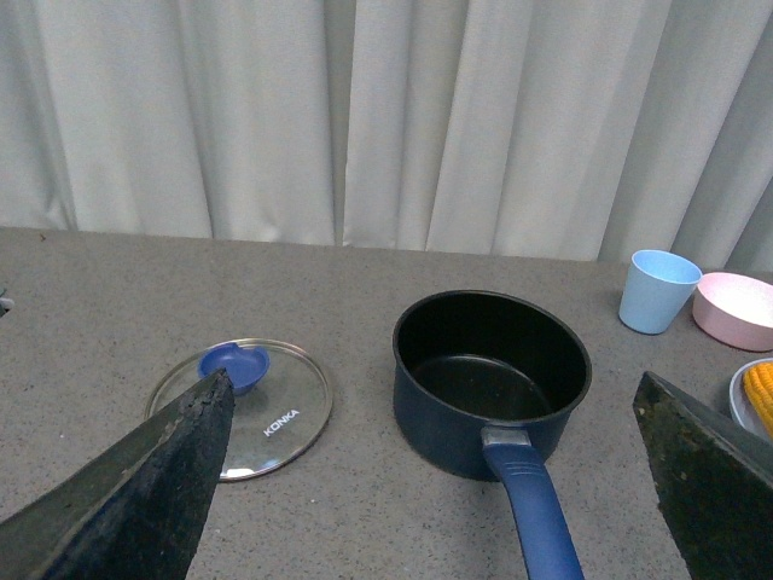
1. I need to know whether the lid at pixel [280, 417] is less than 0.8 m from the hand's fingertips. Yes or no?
Yes.
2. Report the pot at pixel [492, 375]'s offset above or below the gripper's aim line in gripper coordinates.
Down 0.256 m.
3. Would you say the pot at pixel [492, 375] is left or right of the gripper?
Right.
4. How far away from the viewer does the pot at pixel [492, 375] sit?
0.505 m.
